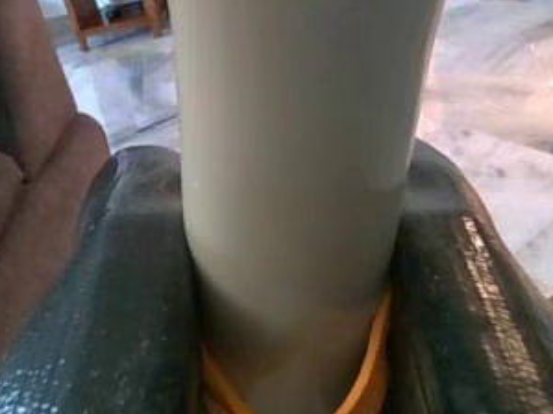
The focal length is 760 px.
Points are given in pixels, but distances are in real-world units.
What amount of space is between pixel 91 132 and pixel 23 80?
166 mm

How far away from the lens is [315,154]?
2.39 inches

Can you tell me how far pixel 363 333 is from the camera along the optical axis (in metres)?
0.07

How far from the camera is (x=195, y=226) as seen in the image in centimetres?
6.8

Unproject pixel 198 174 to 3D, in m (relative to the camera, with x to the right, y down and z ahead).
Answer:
(-0.007, -0.003, 0.065)

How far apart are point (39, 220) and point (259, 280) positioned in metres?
0.88

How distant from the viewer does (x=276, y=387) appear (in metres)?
0.07

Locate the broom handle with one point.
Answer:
(296, 115)

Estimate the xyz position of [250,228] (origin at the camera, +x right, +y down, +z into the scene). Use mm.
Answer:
(-2, 2, 65)

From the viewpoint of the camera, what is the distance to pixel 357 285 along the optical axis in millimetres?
69

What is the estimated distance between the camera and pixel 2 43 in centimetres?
90.3

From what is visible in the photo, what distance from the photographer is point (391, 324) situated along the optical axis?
70 millimetres

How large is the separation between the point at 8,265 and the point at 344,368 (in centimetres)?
81.1

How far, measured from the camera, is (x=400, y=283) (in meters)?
0.07
